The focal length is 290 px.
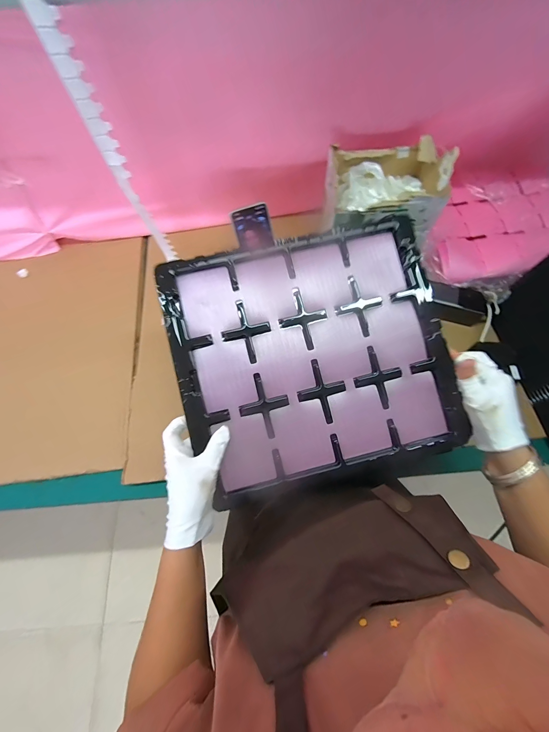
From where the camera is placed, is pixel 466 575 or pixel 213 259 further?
pixel 213 259

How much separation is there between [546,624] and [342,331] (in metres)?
0.33

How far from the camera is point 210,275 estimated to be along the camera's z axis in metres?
0.41

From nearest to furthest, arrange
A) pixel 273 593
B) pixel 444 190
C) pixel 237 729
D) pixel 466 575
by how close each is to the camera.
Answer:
1. pixel 237 729
2. pixel 466 575
3. pixel 273 593
4. pixel 444 190

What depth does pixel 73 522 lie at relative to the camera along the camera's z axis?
1.47 m

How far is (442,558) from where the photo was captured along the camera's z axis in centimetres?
27.1

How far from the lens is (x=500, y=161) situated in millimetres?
821

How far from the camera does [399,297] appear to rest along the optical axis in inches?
16.51

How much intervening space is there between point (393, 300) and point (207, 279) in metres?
0.27

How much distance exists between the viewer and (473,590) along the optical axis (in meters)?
0.24

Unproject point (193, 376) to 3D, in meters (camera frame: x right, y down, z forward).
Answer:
(-0.111, 0.015, 0.400)

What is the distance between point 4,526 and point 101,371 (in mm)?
1113

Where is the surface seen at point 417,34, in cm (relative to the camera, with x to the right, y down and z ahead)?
(35.7, -82.9, 73.2)

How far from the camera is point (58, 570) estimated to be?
5.051ft

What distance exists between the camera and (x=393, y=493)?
1.166ft

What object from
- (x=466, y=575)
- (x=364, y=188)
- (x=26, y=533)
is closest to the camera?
(x=466, y=575)

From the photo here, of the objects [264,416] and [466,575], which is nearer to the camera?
[466,575]

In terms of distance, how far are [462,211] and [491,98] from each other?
1.167ft

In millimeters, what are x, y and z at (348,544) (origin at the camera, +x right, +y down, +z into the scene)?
(78, 190, 311)

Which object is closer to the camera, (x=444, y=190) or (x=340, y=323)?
(x=340, y=323)

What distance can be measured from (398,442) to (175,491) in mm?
296

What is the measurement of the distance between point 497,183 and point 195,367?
0.79 meters

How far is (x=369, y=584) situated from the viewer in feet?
0.87
